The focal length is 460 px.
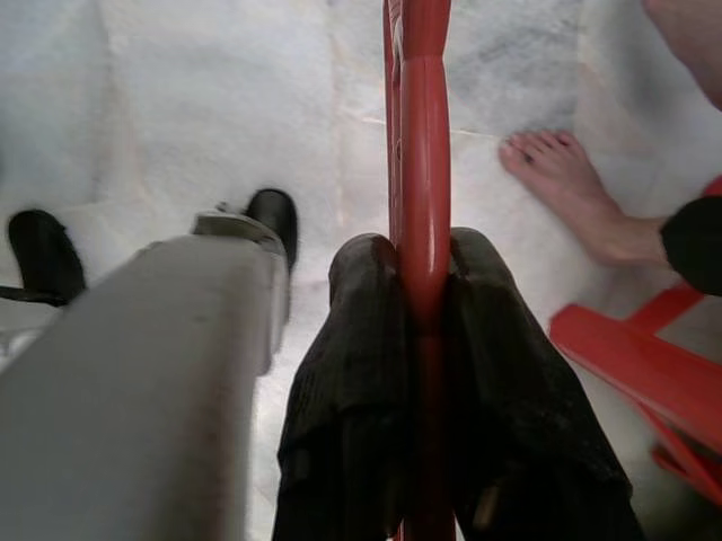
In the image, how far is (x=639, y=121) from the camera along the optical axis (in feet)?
2.073

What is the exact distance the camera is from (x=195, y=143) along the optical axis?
0.581 metres

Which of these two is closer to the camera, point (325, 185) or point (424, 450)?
point (424, 450)

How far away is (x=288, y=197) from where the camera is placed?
59.6cm

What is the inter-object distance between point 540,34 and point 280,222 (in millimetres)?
427

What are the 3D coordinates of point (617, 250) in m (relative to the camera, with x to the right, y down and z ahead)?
(0.317, -0.016, 0.562)

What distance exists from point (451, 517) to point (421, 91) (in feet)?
0.216

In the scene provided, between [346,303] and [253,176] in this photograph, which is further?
[253,176]

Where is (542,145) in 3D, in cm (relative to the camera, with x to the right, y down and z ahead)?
(23.7, -15.4, 59.8)

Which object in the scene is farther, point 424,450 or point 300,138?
point 300,138

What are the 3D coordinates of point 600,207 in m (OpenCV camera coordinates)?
(0.305, -0.071, 0.580)

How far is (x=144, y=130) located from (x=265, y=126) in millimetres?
150

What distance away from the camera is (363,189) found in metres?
0.611

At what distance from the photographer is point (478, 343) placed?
62 mm

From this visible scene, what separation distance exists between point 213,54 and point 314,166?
7.11 inches

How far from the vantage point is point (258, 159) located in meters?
0.591

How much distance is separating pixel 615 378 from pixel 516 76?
1.361 ft

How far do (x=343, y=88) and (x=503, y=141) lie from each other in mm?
227

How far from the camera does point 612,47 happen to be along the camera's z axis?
619 mm

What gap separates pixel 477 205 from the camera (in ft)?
2.087

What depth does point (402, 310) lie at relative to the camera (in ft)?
0.221
